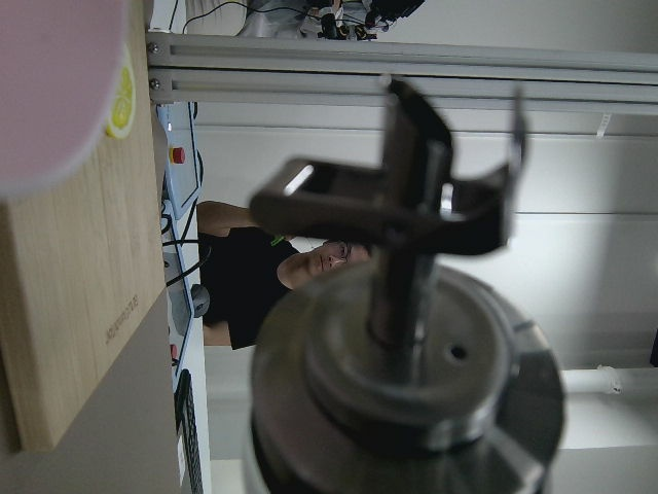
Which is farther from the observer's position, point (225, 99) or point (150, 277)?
point (225, 99)

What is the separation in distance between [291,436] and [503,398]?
62 mm

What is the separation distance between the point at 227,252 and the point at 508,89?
1.230 metres

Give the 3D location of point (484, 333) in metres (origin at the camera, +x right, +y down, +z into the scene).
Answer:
(0.049, 0.028, 0.149)

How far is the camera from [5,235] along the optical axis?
0.225m

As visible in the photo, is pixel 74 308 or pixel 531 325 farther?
pixel 74 308

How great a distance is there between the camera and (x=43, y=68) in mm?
60

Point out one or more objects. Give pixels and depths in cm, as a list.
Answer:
- cup (50, 93): 5.9 cm

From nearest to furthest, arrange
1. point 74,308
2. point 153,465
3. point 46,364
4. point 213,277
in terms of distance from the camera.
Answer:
point 46,364, point 74,308, point 153,465, point 213,277

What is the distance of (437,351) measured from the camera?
0.145 m

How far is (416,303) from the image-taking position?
0.136 metres

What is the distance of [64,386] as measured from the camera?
27.5 cm

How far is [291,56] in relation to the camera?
18.48 inches

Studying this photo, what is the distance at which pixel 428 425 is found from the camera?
127mm

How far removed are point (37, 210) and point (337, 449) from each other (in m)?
0.205

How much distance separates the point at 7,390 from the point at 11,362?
0.016 m

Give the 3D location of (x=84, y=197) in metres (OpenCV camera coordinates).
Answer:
(-0.155, -0.031, 0.300)

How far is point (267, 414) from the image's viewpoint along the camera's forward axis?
0.140m
